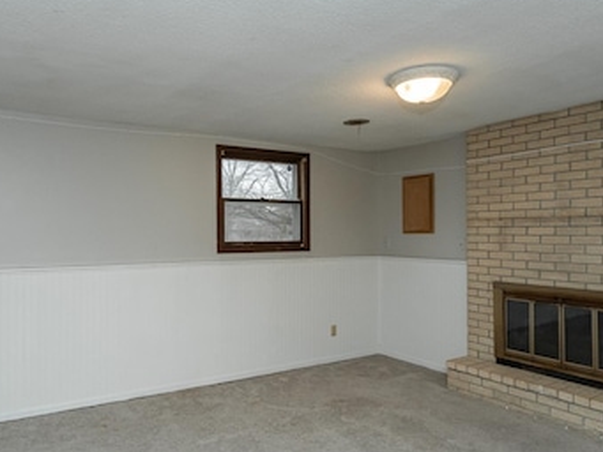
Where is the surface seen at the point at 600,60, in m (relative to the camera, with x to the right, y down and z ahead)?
(1.61, -0.91, 3.10)

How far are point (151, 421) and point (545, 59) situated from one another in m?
3.45

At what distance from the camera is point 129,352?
4167mm

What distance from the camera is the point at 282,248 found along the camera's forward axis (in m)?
5.23

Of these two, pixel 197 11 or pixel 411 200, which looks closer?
pixel 197 11

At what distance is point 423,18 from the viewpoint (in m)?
2.36

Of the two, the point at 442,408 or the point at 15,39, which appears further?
the point at 442,408

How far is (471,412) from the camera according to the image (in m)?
4.12

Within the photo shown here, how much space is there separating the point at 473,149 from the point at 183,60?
3.09 meters

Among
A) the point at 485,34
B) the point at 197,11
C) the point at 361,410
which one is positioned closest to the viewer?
the point at 197,11

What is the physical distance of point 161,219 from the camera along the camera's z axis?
4421 mm

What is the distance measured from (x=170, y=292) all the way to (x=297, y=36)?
2.70 meters

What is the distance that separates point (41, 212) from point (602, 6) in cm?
368

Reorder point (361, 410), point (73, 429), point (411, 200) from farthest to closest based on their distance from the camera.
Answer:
point (411, 200) > point (361, 410) > point (73, 429)

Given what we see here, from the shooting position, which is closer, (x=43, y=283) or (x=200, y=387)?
(x=43, y=283)

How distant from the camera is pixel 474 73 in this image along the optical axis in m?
3.21

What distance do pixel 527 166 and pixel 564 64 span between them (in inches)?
58.4

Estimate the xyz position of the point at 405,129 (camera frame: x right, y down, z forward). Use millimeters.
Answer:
(900, -866, 4813)

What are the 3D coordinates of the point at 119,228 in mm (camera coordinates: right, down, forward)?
(-1574, 24, 4179)

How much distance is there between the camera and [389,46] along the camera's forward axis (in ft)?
8.81

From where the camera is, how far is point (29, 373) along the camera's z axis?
3655 mm

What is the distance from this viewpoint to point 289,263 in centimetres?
520

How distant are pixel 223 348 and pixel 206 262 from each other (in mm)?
840
